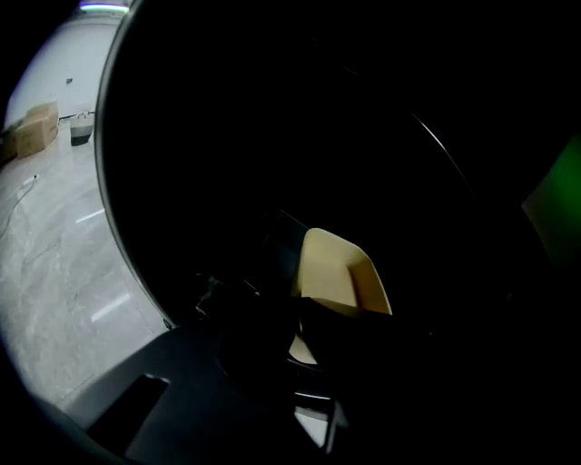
> what is distance of pixel (x=335, y=252) to the camera
Give it in centimetres. Tell me briefly.
Depth: 19.3 centimeters.
> How far is pixel (x=321, y=249) from where the picture was taken in centimetres? Tell me briefly.
Around 19.0 centimeters.
> Determine the distance from pixel (x=335, y=252) to pixel (x=321, y=249). Give it in centimetres. Tell me briefly.
That's roughly 2.2 centimeters.
